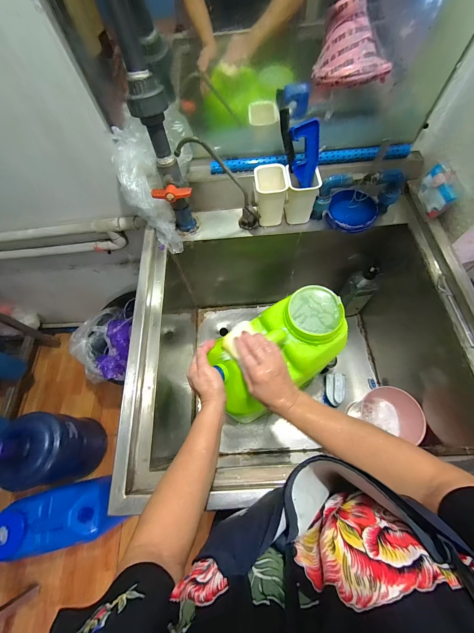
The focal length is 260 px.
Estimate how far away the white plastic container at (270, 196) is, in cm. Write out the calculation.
Endpoints: (270, 164), (272, 226)
True size ≈ 15.2 cm
Size in the image = √((272 − 270)² + (226 − 164)²) = 62 px
Depth = focal length × true size ÷ size in the image = 260 × 15.2 ÷ 62 = 63.7 cm
